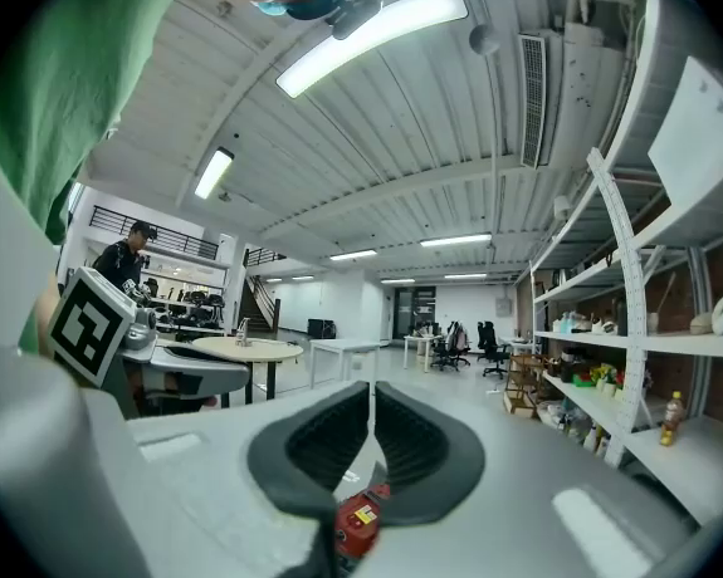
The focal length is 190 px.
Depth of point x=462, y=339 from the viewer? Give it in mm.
3999 mm

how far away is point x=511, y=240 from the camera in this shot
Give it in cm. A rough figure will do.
297 cm

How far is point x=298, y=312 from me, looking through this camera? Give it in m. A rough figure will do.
5.67 m

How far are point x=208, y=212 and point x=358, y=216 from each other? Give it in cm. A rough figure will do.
320 cm

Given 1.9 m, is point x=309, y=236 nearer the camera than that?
no

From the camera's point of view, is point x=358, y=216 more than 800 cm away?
no

